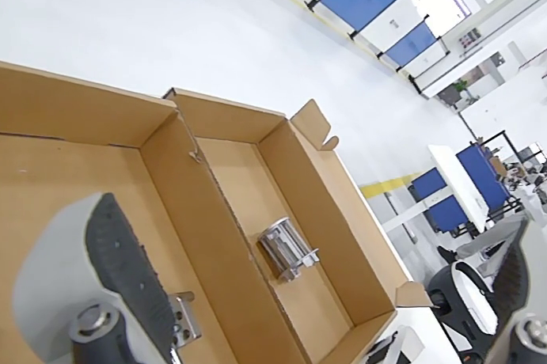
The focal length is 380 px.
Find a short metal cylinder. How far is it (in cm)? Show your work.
Pixel: (285, 250)
Endpoints: (267, 228), (300, 269)
Apparent span = sqrt((300 - 267)^2 + (269 - 228)^2) = 53 px
True span: about 6.0 cm
Distance from the camera = focal length * true span / apparent span = 380 * 6.0 / 53 = 43.0 cm
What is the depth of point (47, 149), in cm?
29.5
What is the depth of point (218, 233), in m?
0.343
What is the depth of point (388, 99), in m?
4.898
